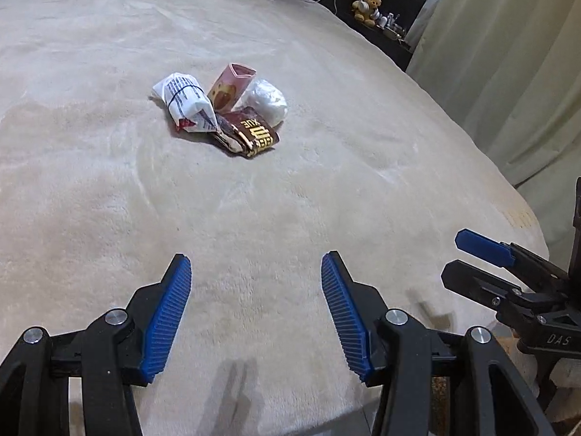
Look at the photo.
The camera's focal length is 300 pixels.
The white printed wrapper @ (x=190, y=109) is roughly 3.8 cm across.
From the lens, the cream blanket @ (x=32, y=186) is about 15.9 cm away.
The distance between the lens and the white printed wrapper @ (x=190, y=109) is 25.9 cm.
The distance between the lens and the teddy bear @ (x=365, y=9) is 172.9 cm.
